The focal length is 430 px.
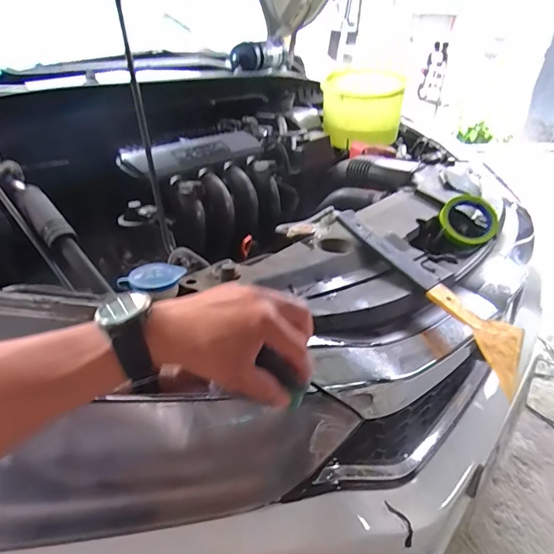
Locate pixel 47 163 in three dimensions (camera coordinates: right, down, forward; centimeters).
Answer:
(-51.1, -25.3, 95.1)

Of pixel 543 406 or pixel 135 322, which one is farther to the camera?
pixel 543 406

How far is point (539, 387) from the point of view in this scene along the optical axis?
148.2cm

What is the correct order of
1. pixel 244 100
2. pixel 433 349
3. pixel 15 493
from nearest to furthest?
1. pixel 15 493
2. pixel 433 349
3. pixel 244 100

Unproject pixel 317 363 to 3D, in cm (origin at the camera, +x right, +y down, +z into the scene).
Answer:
(4.3, 9.3, 45.4)

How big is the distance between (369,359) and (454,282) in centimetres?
24.3

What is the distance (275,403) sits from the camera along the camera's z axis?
390 mm

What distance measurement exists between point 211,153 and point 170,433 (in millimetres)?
581

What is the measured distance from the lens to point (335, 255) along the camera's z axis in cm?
59.4

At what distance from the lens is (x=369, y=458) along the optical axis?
53.6 centimetres

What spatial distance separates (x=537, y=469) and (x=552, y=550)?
22.8 cm

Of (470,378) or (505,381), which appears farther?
(470,378)

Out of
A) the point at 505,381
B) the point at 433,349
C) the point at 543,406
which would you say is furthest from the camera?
the point at 543,406

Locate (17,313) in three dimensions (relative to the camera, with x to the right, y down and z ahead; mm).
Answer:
(-271, 38, 442)

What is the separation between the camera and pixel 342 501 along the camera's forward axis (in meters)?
0.48

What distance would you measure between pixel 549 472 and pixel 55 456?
1334 millimetres

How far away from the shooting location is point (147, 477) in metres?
0.44

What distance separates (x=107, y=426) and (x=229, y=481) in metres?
0.14

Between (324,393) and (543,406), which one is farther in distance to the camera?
(543,406)

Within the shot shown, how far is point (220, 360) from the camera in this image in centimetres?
35.6

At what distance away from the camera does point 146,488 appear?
1.419 ft

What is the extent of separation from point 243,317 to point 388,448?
0.32 meters

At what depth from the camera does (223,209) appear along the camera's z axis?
2.744ft
